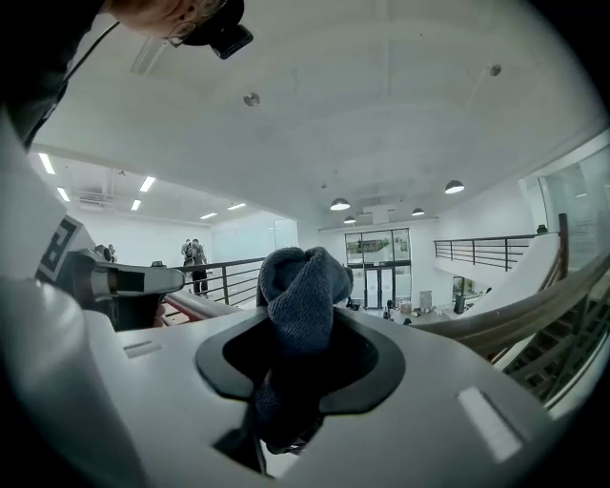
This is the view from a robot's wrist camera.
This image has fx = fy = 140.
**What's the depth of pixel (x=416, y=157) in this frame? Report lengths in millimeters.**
It's roughly 3003 mm from the lens.

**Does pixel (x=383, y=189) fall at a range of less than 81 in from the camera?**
no

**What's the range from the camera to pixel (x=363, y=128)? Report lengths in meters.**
Depth: 2.389 m.

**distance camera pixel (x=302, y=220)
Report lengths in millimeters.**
About 4950 mm from the camera.

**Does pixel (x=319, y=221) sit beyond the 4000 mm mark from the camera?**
yes

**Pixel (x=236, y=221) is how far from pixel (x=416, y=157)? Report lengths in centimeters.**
Roughly 696.1 cm.

